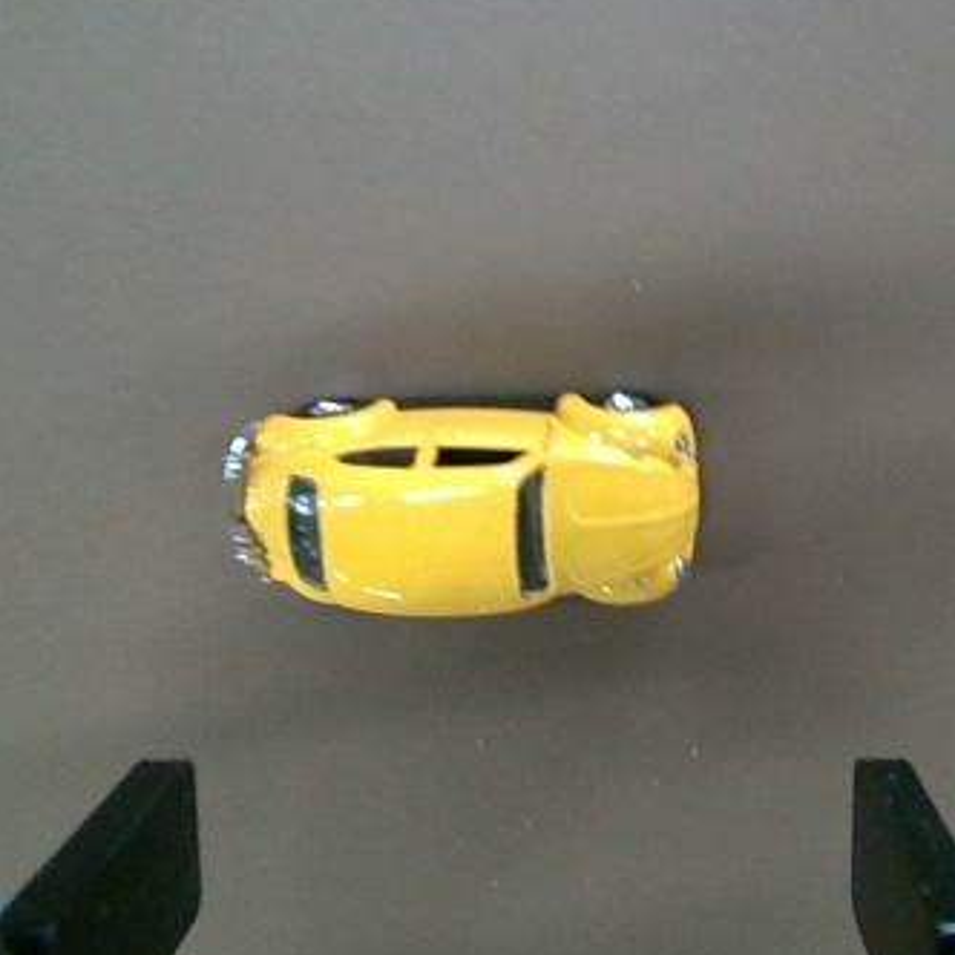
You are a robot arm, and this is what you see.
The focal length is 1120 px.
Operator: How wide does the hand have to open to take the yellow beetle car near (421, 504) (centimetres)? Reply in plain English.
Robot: For the yellow beetle car near (421, 504), the width is 4.9 cm.
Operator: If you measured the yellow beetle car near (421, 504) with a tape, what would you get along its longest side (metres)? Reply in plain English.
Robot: Taking its longest dimension, the yellow beetle car near (421, 504) measures about 0.108 m.
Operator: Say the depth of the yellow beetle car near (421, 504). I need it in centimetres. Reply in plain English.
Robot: In this image, the depth of the yellow beetle car near (421, 504) is roughly 23.9 cm.
